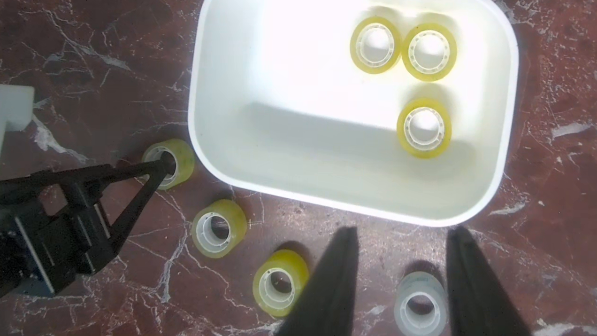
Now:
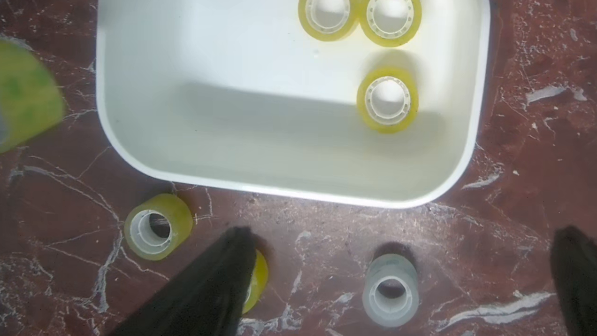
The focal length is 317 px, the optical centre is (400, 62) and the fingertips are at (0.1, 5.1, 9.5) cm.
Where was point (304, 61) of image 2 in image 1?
[353, 90]
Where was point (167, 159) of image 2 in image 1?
[237, 169]
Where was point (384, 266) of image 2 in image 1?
[415, 282]
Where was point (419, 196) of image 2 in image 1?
[450, 217]
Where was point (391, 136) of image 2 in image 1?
[426, 161]
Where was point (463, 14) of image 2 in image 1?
[494, 56]
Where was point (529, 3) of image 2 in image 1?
[555, 46]
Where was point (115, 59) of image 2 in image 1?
[204, 83]
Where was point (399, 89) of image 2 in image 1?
[434, 119]
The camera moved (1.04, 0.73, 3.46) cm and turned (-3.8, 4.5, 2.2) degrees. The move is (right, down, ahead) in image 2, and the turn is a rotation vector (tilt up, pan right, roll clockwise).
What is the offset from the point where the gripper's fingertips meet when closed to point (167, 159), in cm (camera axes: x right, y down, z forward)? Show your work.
Match in image 1: (237, 169)
Lens distortion: small
Without the rotation = (237, 169) rotated by (3.8, -4.5, -2.2) degrees = (212, 157)
Shift in x = 212 - 167 = 45 px
Pixels from centre = 212 - 400 = -188 px
Depth = (focal length × move right - pixels from centre × move ahead) / shift = (317 × 1.04 - (-188) × 3.46) / 45 = (329.68 - (-650.48)) / 45 = 980.16 / 45 = 21.8 cm
Right of the camera ≈ -16.0 cm
Down from the camera ≈ 6.2 cm
From the fingertips = (right, down, depth) - fingertips = (-16.0, 6.2, 21.8) - (0.1, 5.1, 9.5) = (-16.1, 1.1, 12.3) cm
Between the fingers? no
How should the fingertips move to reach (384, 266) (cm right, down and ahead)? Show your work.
Match in image 1: (415, 282)
Lens distortion: small, but non-square pixels can throw off triangulation
Depth by eye ≈ 26.5 cm
Right of the camera ≈ -1.3 cm
Down from the camera ≈ 15.9 cm
From the fingertips = (right, down, depth) - fingertips = (-1.3, 15.9, 26.5) - (0.1, 5.1, 9.5) = (-1.4, 10.8, 17.0) cm
Between the fingers? no
